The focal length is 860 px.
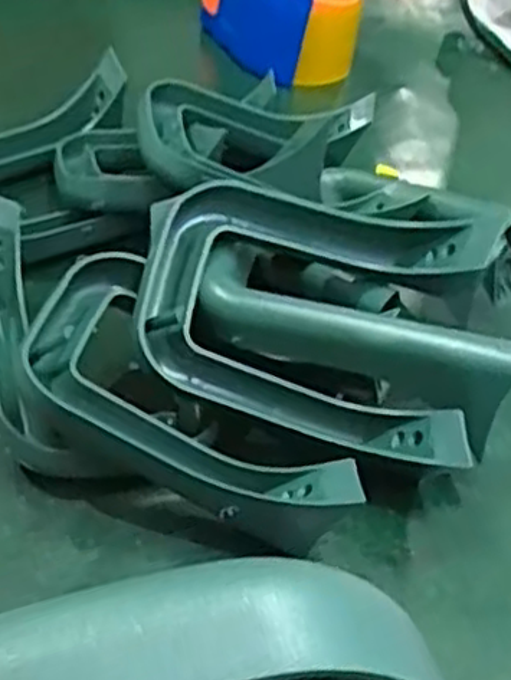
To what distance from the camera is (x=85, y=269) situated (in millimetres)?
424

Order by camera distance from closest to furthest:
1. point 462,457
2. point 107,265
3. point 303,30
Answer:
point 462,457
point 107,265
point 303,30

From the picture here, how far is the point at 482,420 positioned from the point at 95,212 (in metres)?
0.258

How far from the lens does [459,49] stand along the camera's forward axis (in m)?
0.839

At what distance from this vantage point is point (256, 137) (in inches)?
22.16

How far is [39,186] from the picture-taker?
0.588 metres

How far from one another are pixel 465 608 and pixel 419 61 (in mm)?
560

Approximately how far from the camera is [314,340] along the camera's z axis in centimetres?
40.5

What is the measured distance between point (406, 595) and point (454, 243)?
174 mm

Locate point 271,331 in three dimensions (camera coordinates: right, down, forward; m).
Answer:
(0.007, -0.003, 0.405)

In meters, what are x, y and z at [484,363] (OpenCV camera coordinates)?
(0.103, 0.011, 0.393)

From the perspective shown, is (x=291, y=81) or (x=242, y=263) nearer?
(x=242, y=263)

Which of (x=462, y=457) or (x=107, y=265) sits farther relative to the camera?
(x=107, y=265)

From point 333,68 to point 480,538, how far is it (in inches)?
18.34

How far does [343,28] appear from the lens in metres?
0.738

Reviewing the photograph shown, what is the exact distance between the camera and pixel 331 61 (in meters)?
0.748

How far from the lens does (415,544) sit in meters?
0.409

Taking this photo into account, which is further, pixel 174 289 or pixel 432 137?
pixel 432 137

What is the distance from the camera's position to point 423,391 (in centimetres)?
41.0

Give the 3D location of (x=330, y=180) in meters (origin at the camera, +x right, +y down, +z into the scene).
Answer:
(0.047, -0.101, 0.571)

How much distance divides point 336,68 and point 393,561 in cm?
48.4

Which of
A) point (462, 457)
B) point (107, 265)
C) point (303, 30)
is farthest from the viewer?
point (303, 30)

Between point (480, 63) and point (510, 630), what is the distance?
0.602 m
